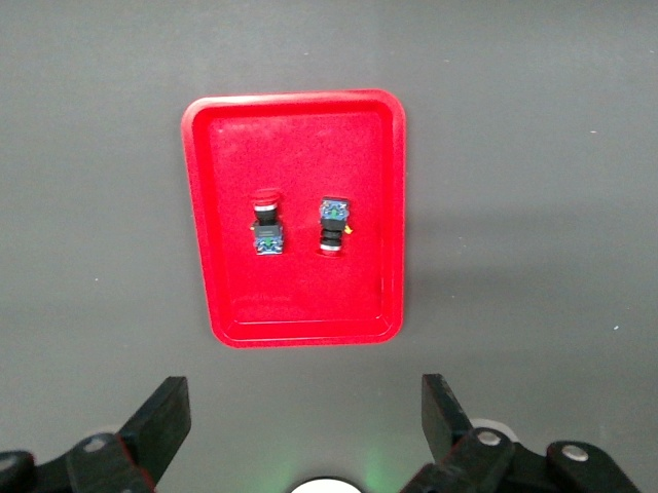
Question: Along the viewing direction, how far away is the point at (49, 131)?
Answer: Roughly 49.8 centimeters from the viewpoint.

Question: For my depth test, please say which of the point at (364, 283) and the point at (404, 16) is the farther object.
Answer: The point at (364, 283) lies farther out.

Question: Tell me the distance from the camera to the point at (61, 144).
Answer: That's 50.3 centimeters.

